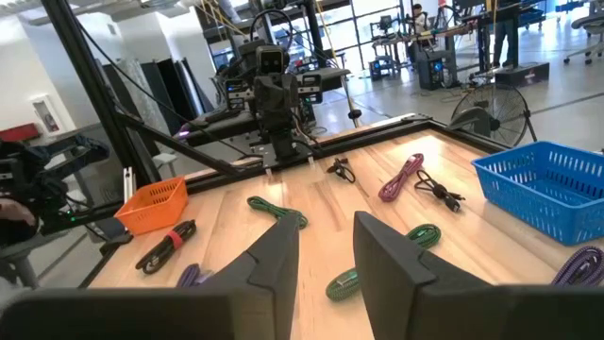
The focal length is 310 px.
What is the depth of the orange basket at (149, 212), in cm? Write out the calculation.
Actual span ≈ 14.7 cm
Edges: (115, 217), (186, 198)
Apparent span = √((186 - 115)² + (217 - 198)²) = 73 px
Depth = focal length · actual span / apparent span = 310 · 14.7 / 73 = 62.4 cm
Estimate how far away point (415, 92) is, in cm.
475.4
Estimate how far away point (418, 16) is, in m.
4.648
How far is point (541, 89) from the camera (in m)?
3.497
